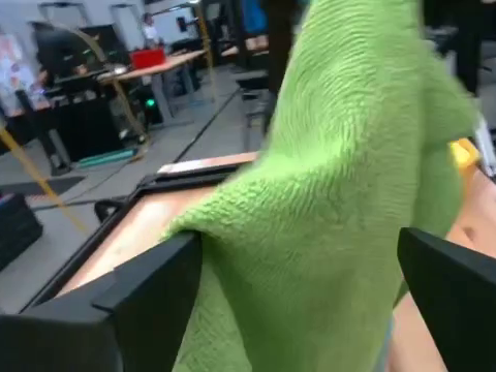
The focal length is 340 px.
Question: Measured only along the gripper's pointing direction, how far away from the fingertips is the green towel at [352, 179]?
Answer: About 0.9 centimetres.

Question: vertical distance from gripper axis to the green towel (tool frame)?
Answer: I'd say 2.1 centimetres up.

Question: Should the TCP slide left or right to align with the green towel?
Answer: Right for the green towel.

